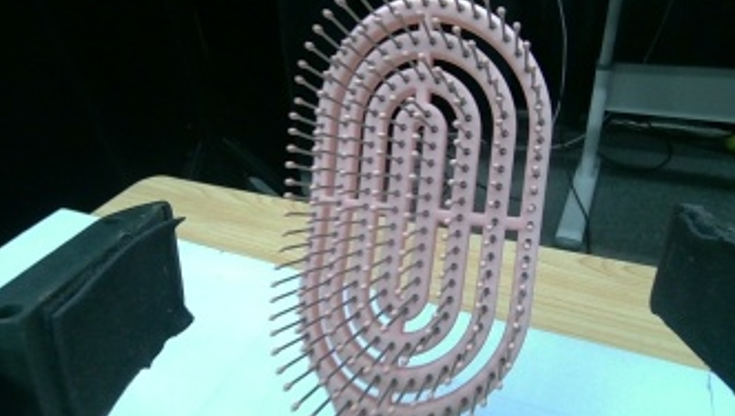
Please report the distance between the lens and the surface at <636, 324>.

Around 10.9 inches.

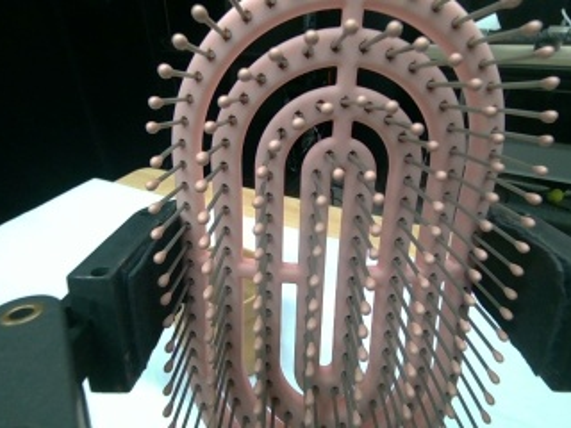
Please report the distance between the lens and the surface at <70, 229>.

Around 19.8 inches.

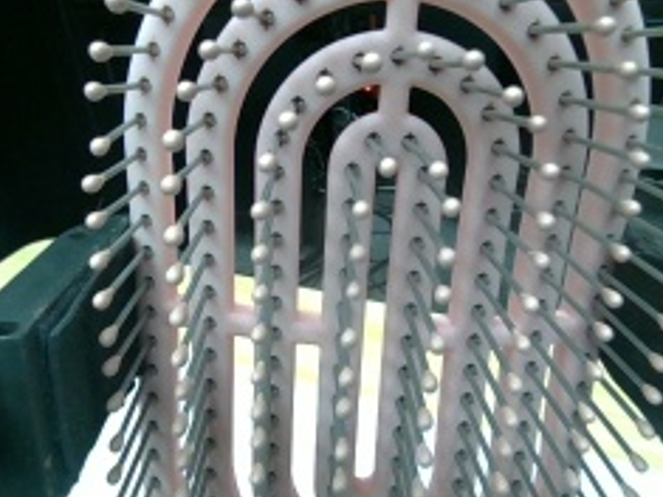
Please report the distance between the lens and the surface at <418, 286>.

Around 3.7 inches.

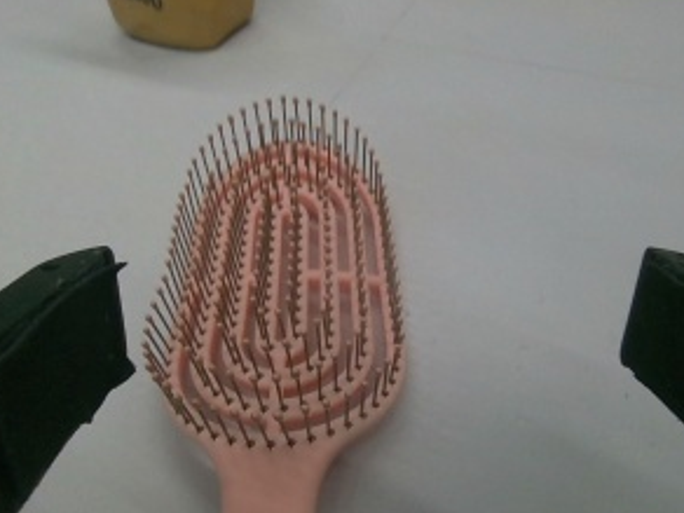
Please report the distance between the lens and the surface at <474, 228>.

Around 7.5 inches.

